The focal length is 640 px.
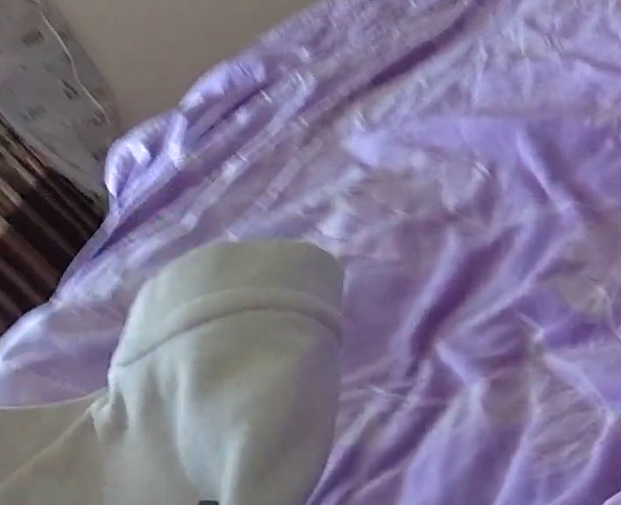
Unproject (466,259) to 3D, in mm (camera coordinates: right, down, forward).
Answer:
(95, 2, 393)

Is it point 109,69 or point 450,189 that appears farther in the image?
point 109,69

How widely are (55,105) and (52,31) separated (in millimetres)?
249

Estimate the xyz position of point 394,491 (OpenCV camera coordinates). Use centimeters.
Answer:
(4.1, 10.9, 29.0)

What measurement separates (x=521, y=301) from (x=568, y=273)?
0.030 metres

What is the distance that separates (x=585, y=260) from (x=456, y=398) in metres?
0.103

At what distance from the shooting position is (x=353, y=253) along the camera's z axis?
453 millimetres

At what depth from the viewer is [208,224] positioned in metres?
0.616

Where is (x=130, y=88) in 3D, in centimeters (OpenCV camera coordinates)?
(-57.8, -55.2, 206.9)

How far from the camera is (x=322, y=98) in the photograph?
71.3 cm

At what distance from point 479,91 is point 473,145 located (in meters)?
0.092

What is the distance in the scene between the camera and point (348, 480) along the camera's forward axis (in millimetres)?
313

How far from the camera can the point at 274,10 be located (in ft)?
6.123

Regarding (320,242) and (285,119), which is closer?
(320,242)

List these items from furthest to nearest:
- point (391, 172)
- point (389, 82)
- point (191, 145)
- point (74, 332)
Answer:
point (191, 145) > point (389, 82) > point (74, 332) > point (391, 172)

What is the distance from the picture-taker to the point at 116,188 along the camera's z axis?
965 mm

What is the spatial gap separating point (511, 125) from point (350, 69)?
328mm

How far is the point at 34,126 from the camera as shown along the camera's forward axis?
193.7 cm

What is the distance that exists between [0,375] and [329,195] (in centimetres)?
36.2

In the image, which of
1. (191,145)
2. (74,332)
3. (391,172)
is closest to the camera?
(391,172)

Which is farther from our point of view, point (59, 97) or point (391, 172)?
point (59, 97)

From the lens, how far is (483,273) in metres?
0.375

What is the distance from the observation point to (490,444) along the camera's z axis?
0.913ft
